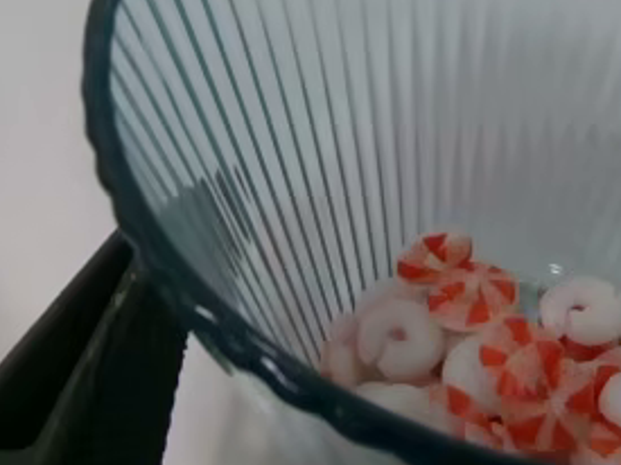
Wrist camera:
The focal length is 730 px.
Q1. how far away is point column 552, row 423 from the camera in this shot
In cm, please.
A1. Looks like 11.8 cm.

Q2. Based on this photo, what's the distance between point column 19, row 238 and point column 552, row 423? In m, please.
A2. It's about 0.134 m.

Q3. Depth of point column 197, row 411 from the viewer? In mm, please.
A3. Estimated at 156 mm.

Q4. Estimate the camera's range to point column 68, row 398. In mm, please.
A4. Roughly 82 mm.

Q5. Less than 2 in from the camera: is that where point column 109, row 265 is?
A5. no

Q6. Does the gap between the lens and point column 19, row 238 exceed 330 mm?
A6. no

